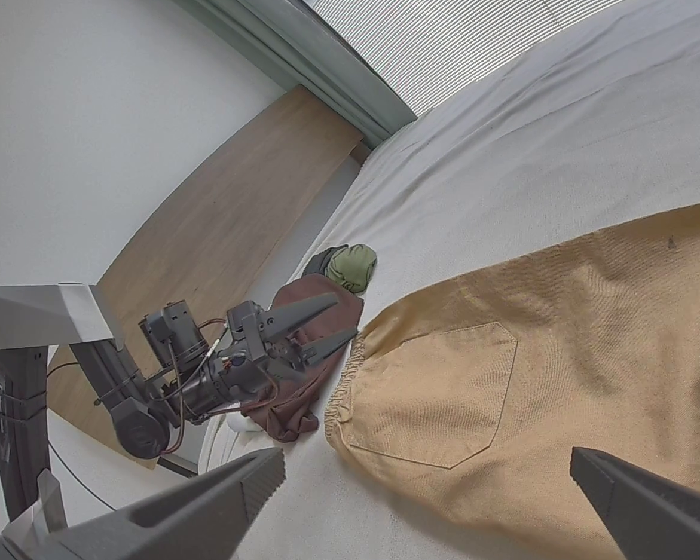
Seen from the camera, the spot at (x=391, y=240) lies further off than the spot at (x=627, y=314) by about 17 inches.
From the lens, the spot at (x=549, y=176) is about 12 inches away.
The distance between the lens and the spot at (x=303, y=76) is 49 inches.
The camera sees the spot at (x=455, y=97) at a depth of 39 inches.
